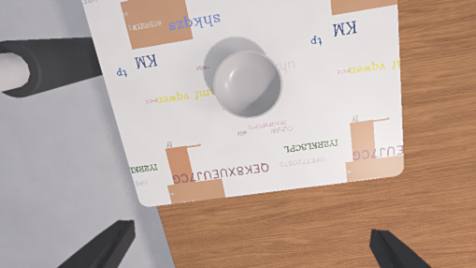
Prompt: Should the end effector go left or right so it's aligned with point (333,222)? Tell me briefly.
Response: Should be right.

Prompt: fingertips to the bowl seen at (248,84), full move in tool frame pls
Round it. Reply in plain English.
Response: 1 centimeter to the left, 1 centimeter up and 32 centimeters forward, gripper frame.

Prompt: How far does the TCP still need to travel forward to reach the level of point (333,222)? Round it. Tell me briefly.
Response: About 33 centimeters, forward only.

